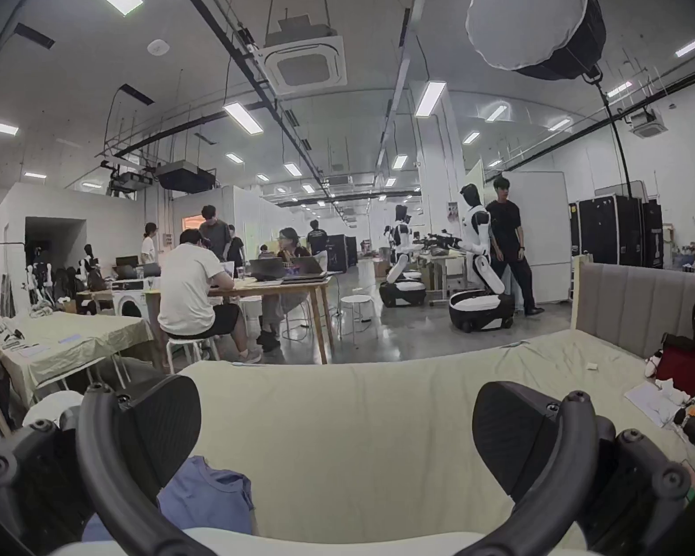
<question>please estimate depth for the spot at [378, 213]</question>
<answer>7.93 metres.</answer>
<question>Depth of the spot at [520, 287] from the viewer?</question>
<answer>2.74 metres.</answer>
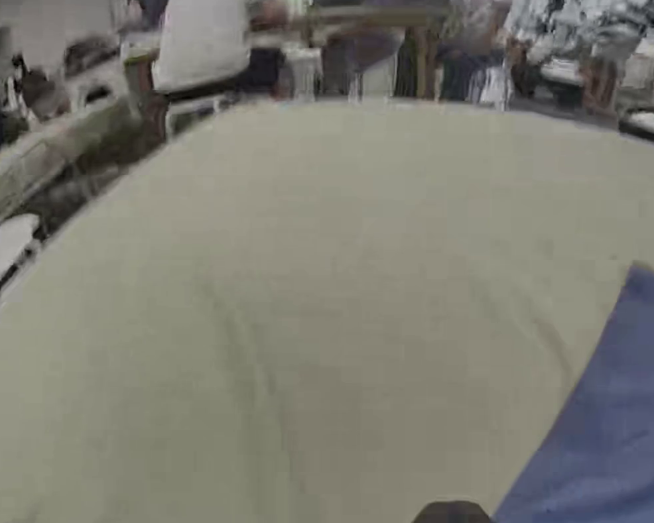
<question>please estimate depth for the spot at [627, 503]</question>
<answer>0.14 metres.</answer>
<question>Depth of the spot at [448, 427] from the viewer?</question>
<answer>0.22 metres.</answer>
